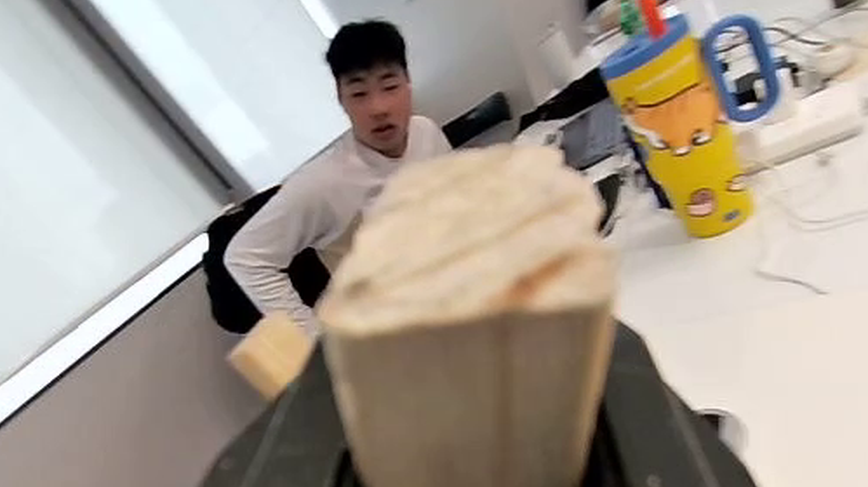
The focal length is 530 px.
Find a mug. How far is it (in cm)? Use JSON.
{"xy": [665, 80], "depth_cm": 46.9}
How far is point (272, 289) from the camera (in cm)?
117.5
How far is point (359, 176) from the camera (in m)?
1.090
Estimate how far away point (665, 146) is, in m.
0.505
